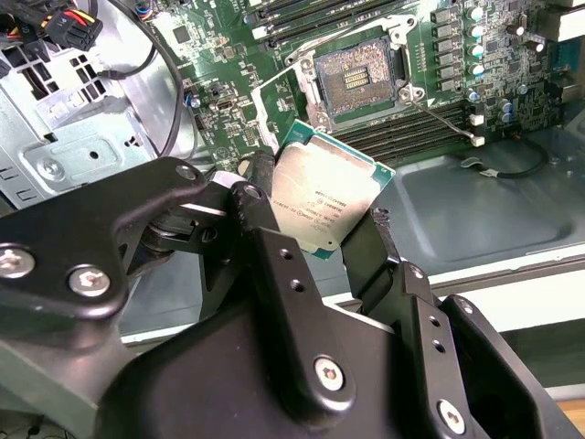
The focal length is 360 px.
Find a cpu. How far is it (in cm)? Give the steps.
Pixel: (329, 196)
Endpoints: (274, 169), (361, 216)
Apparent size = sqrt((361 - 274)^2 + (216 - 169)^2) = 99 px
Real size ≈ 4.2 cm
Depth = focal length * real size / apparent size = 360 * 4.2 / 99 = 15.3 cm
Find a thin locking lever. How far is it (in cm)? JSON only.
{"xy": [454, 128], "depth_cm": 31.1}
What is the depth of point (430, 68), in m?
0.29
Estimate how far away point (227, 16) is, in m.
0.27
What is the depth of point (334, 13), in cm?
26.4
